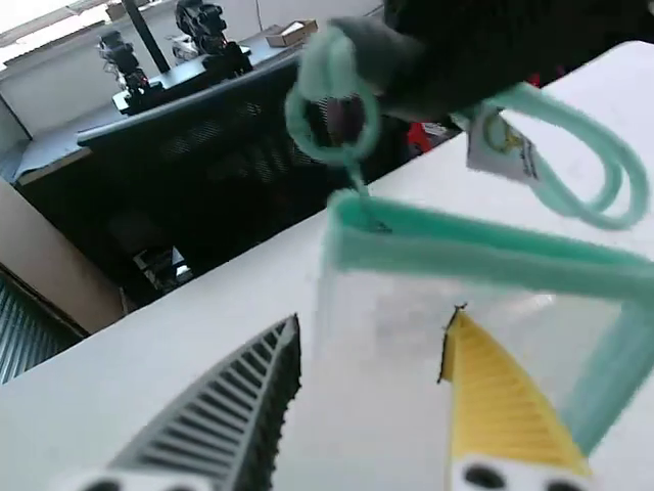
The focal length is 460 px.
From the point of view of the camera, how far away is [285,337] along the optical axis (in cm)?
12.0

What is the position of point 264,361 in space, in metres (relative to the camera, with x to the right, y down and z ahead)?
(-0.015, 0.027, 0.110)

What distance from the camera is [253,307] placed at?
1.687 ft

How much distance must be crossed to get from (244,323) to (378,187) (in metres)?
0.27

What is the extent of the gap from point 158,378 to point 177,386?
0.097ft

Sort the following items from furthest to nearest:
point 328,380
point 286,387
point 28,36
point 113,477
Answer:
point 28,36
point 328,380
point 286,387
point 113,477

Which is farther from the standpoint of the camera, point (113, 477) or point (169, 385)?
point (169, 385)

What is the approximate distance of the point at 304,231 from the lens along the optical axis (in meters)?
0.59

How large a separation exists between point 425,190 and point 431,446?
33.5 centimetres

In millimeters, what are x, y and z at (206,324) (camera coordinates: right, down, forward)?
(-136, 87, 518)

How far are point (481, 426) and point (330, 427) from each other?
0.977ft

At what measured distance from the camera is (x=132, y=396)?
1.525 feet

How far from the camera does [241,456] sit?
8.2cm

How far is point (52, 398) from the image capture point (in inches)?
20.03

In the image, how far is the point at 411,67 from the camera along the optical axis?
0.380ft

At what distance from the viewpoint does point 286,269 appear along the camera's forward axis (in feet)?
1.79

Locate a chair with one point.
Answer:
(205, 153)

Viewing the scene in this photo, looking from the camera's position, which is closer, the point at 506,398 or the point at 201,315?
the point at 506,398
